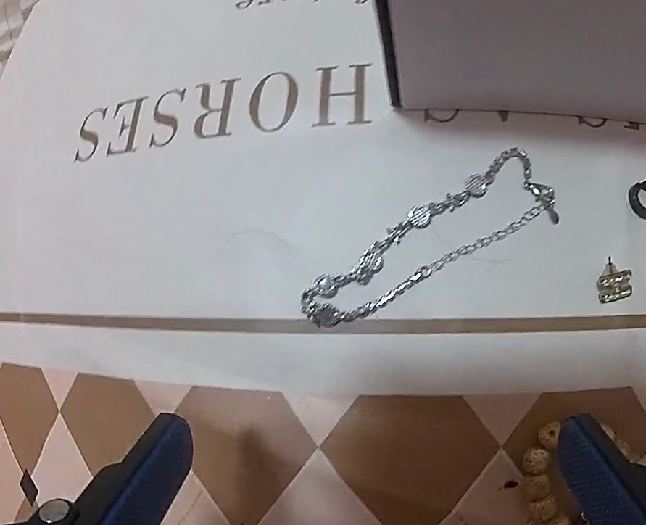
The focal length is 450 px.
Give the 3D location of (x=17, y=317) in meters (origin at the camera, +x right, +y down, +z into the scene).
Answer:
(-0.152, 0.024, 0.181)

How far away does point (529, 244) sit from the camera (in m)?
0.14

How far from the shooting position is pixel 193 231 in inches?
6.50

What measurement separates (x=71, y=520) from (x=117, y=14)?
24.8cm

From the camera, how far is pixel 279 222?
0.518 feet

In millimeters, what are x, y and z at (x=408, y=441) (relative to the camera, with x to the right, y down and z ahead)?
(27, 58, 134)

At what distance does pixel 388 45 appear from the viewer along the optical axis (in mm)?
120

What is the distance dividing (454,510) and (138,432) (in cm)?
12.1

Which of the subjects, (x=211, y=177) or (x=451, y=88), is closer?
(x=451, y=88)

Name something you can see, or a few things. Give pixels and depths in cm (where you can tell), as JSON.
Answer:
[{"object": "cloth-covered table", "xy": [196, 229], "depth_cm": 16.5}, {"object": "open cardboard box", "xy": [609, 44], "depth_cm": 9.9}, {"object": "thin silver chain", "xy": [420, 244]}, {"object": "wooden bead bracelet", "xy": [551, 501]}]

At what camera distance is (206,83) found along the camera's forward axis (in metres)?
0.18

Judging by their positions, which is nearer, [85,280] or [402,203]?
[402,203]

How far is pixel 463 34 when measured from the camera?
111 millimetres

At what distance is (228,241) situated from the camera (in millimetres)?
161

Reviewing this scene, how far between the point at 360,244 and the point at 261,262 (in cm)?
3.6

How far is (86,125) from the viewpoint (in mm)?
192

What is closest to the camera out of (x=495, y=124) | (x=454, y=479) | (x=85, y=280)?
(x=454, y=479)

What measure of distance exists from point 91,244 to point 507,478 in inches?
7.35
